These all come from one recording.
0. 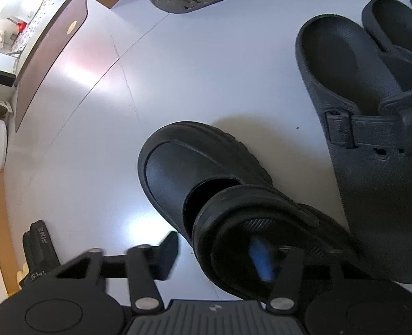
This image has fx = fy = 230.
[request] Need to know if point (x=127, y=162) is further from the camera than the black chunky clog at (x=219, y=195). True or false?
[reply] True.
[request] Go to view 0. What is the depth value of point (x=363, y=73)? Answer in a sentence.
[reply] Point (x=363, y=73) appears at a camera distance of 173 millimeters.
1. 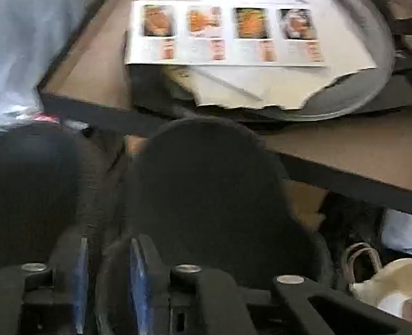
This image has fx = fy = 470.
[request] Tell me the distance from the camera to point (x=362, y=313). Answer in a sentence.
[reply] The camera depth at point (x=362, y=313) is 81 millimeters.
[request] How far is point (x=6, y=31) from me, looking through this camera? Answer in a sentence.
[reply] Along the camera's viewing axis, point (x=6, y=31) is 517 millimeters out.
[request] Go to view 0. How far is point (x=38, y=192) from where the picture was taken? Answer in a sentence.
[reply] The camera depth at point (x=38, y=192) is 523 millimeters.
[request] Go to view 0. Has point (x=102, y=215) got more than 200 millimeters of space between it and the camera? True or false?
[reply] True.
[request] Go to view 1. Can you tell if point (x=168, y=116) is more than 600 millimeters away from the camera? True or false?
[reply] False.
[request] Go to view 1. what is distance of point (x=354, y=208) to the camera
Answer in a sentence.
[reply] Relative to the camera, point (x=354, y=208) sits at a depth of 707 millimeters.
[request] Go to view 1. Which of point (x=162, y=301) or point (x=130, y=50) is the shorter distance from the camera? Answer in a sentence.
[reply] Checking point (x=162, y=301) against point (x=130, y=50), the one with less depth is point (x=162, y=301).
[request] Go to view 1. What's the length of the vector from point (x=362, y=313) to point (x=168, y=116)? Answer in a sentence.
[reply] distance from point (x=362, y=313) to point (x=168, y=116) is roughly 371 millimeters
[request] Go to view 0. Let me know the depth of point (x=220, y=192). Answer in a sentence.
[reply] The depth of point (x=220, y=192) is 144 millimeters.
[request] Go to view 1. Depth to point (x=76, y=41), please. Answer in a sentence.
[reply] The image puts point (x=76, y=41) at a depth of 490 millimeters.
